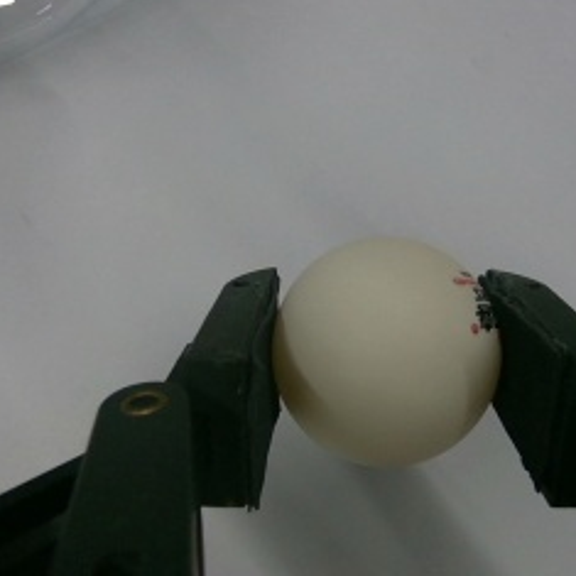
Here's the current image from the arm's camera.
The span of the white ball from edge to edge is 3.5 centimeters.
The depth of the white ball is 7.4 centimeters.
